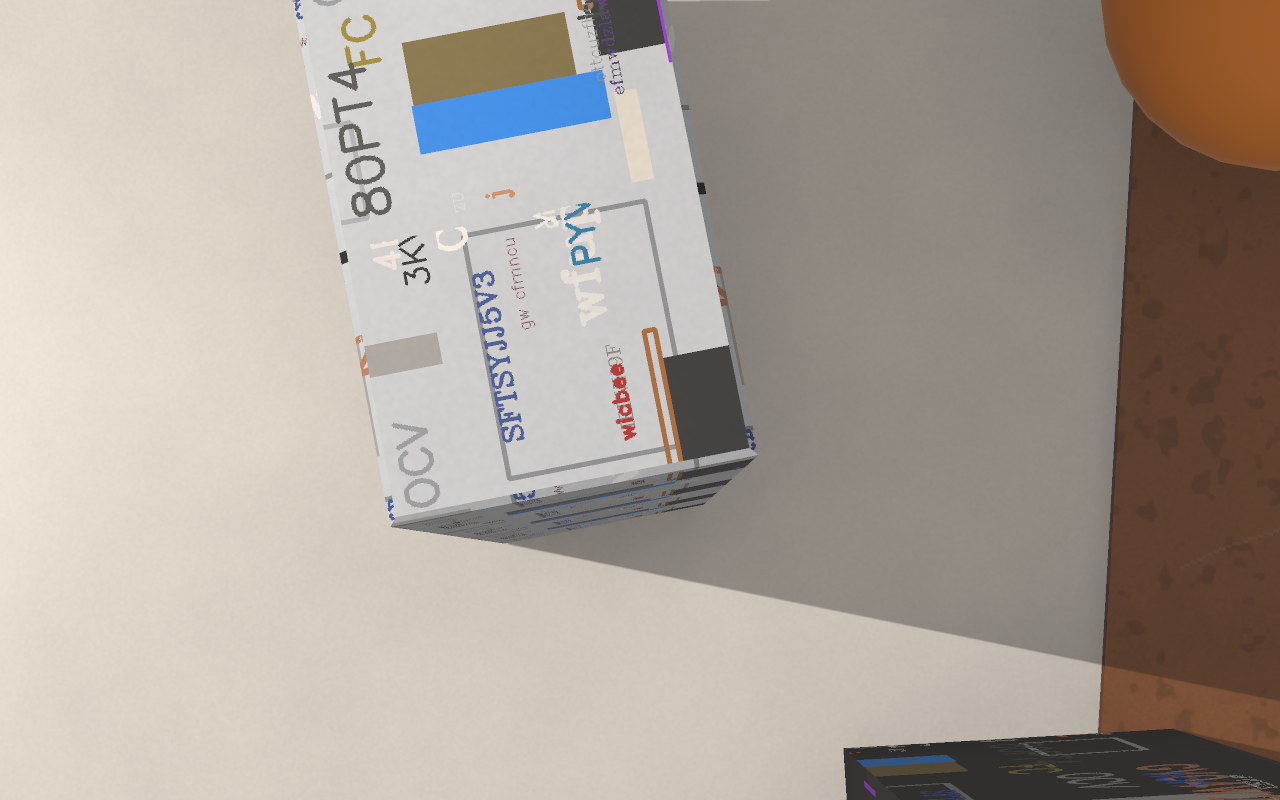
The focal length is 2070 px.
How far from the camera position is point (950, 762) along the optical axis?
33.3 centimetres

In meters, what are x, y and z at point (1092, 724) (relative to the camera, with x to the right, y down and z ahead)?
(0.081, 0.058, 0.371)

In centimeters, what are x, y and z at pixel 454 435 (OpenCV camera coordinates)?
(-1.8, 0.3, 20.1)

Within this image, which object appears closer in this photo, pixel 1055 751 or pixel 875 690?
pixel 1055 751

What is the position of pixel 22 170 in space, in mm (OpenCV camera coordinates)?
(-113, -42, 379)

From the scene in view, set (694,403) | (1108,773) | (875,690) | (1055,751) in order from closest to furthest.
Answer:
1. (694,403)
2. (1108,773)
3. (1055,751)
4. (875,690)

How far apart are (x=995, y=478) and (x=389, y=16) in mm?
199

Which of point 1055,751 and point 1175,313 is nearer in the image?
point 1055,751

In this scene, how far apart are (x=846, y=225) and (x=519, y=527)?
116mm

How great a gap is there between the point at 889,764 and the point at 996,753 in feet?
0.066

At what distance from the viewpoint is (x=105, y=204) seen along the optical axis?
37.9cm

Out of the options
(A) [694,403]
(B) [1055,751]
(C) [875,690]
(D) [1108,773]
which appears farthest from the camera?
(C) [875,690]

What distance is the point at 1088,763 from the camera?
0.319m

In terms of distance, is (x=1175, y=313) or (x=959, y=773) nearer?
(x=959, y=773)

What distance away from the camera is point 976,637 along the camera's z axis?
37.2 cm

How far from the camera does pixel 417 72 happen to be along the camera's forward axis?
0.670 feet

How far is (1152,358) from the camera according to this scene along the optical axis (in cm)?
37.4

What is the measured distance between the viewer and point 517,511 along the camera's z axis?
227 millimetres

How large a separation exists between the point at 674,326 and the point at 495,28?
3.5 centimetres

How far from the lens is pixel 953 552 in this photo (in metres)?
0.374

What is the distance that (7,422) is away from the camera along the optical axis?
0.375 m

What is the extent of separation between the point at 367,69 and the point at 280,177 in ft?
0.588

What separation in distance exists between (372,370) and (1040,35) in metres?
0.215
